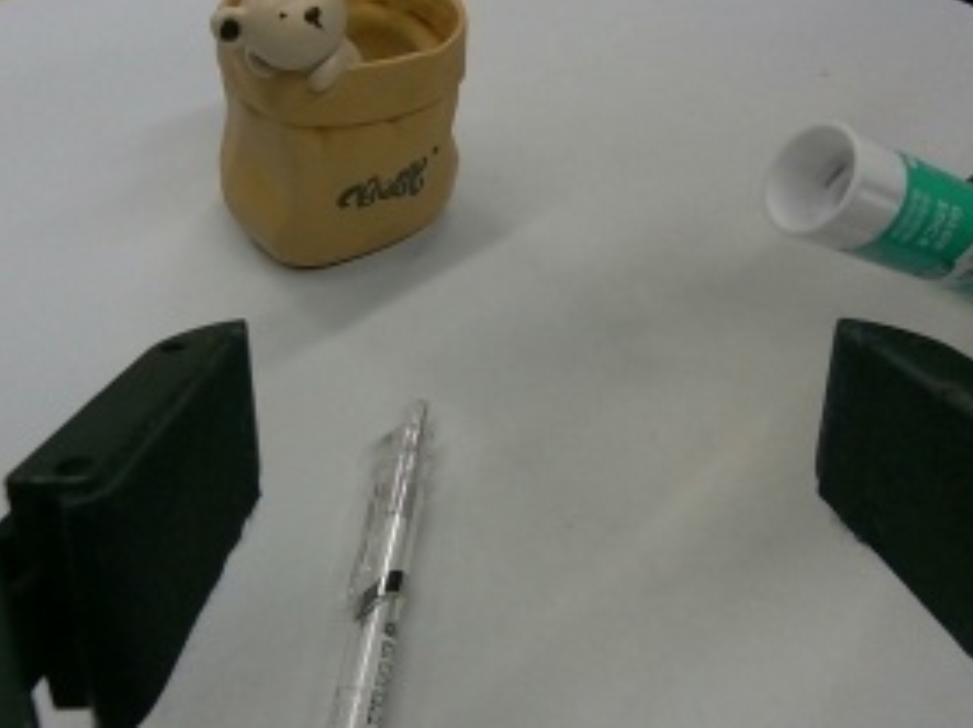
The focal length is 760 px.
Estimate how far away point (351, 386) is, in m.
0.237
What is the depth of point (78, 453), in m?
0.067
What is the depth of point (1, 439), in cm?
21.2
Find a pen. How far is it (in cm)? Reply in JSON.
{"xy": [379, 579], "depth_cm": 19.1}
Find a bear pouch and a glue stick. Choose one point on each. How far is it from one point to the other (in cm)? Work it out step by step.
Bear pouch: pixel (337, 152), depth ≈ 23.3 cm
Glue stick: pixel (862, 197), depth ≈ 15.4 cm
Offset in the image plane ≈ 12.4 cm
Depth offset = 23.3 - 15.4 = 7.9 cm
Distance = √(offset in the image plane² + depth offset²) = √(12.4² + 7.9²) = 14.7 cm
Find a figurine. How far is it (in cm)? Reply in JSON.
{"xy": [285, 19], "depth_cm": 19.5}
